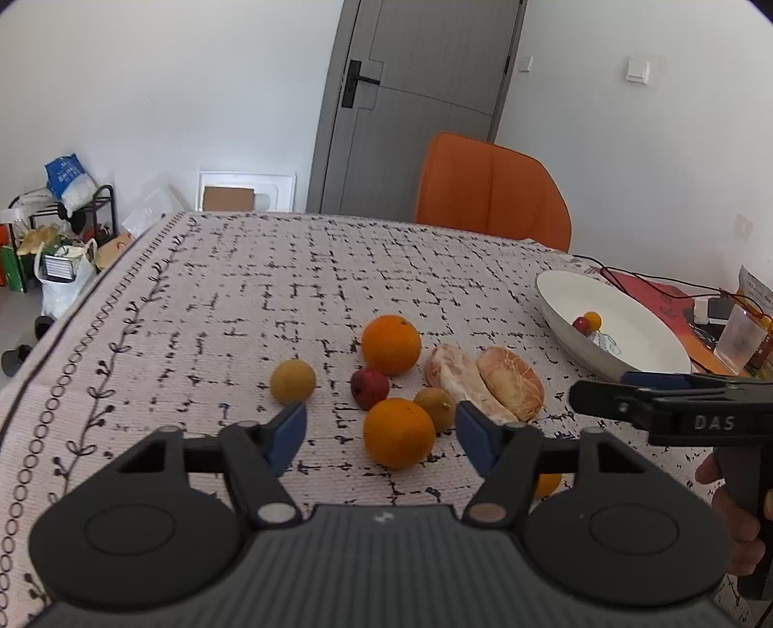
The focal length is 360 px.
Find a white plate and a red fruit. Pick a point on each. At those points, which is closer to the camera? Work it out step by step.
White plate: at (640, 341), depth ~ 34.8 cm
Red fruit: at (368, 382), depth ~ 20.8 cm
Depths: 20.8 < 34.8
Answer: red fruit
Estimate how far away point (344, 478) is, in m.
0.167
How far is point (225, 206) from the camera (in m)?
1.464
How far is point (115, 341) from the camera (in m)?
0.200
